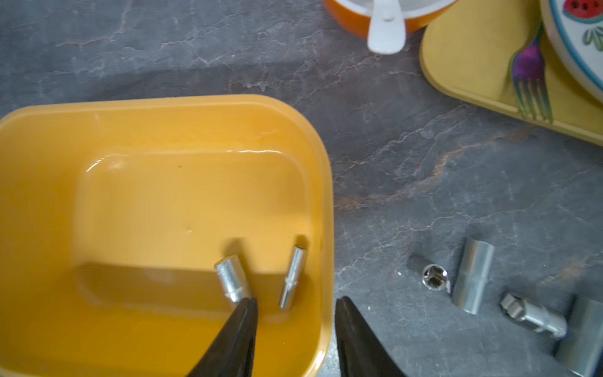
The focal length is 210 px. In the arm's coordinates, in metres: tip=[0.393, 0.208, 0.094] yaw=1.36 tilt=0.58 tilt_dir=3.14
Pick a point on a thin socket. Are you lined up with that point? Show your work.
Thin socket: pixel (293, 277)
Going straight down, the gripper lands at: (308, 265)
Gap right in the image ≈ -0.012 m
Gap up in the image ≈ -0.009 m
Image right, in the arm's axes = (cos(yaw), sin(yaw)) = (cos(1.36), sin(1.36)) = (0.209, 0.978)
Image up, in the arm's axes = (-sin(yaw), cos(yaw)) = (-0.978, 0.209)
Move = gap right · image right + gap up · image up = -0.012 · (0.209, 0.978) + (-0.009) · (-0.978, 0.209) = (0.006, -0.014) m
Target = tip + move = (0.393, 0.208) + (0.006, -0.014) = (0.399, 0.194) m
Length of the move = √(0.006² + (-0.014)²) = 0.015 m
Lined up (within 0.02 m)? 0.015 < 0.02, so yes
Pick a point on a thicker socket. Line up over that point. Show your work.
Thicker socket: pixel (232, 282)
Going straight down, the gripper lands at: (308, 265)
Gap right in the image ≈ -0.058 m
Gap up in the image ≈ -0.011 m
Image right, in the arm's axes = (cos(yaw), sin(yaw)) = (cos(1.36), sin(1.36)) = (0.209, 0.978)
Image up, in the arm's axes = (-sin(yaw), cos(yaw)) = (-0.978, 0.209)
Move = gap right · image right + gap up · image up = -0.058 · (0.209, 0.978) + (-0.011) · (-0.978, 0.209) = (-0.001, -0.059) m
Target = tip + move = (0.393, 0.208) + (-0.001, -0.059) = (0.392, 0.149) m
Length of the move = √((-0.001)² + (-0.059)²) = 0.059 m
Already lined up (within 0.02 m)? 0.059 ≥ 0.02, so no
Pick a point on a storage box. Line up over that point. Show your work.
Storage box: pixel (163, 196)
Going straight down, the gripper lands at: (308, 265)
Gap right in the image ≈ -0.133 m
Gap up in the image ≈ 0.051 m
Image right, in the arm's axes = (cos(yaw), sin(yaw)) = (cos(1.36), sin(1.36)) = (0.209, 0.978)
Image up, in the arm's axes = (-sin(yaw), cos(yaw)) = (-0.978, 0.209)
Move = gap right · image right + gap up · image up = -0.133 · (0.209, 0.978) + 0.051 · (-0.978, 0.209) = (-0.078, -0.119) m
Target = tip + move = (0.393, 0.208) + (-0.078, -0.119) = (0.315, 0.089) m
Length of the move = √((-0.078)² + (-0.119)²) = 0.142 m
Already lined up (within 0.02 m)? 0.142 ≥ 0.02, so no
